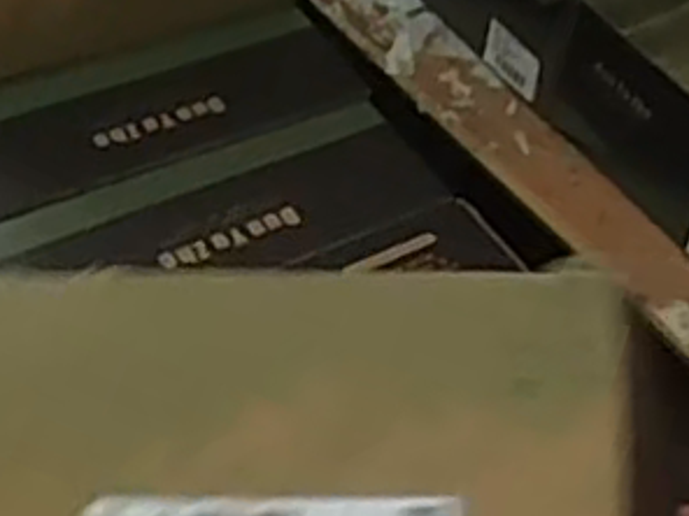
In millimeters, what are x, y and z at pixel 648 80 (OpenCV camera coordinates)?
(222, -130, 935)

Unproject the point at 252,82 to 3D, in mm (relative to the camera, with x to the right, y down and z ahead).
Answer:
(-72, -139, 1030)

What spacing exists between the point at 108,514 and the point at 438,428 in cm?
11.8

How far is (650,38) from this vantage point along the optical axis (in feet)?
3.075

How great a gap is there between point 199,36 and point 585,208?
334mm

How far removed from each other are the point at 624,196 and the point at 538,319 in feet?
1.922

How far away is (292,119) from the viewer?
100.6cm

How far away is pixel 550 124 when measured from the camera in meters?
1.064

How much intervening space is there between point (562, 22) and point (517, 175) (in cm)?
12.9

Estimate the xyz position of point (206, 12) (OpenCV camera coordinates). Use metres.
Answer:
(-0.108, -0.193, 1.027)

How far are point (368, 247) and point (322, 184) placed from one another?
6.3 centimetres

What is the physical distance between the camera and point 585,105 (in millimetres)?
1012

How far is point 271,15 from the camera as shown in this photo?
3.527 feet

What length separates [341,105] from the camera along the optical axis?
102.2 centimetres

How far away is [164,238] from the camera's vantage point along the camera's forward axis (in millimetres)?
923

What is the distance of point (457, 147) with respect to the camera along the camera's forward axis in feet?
3.424

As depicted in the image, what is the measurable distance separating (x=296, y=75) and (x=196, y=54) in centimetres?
8.0

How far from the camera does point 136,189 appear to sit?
956 millimetres
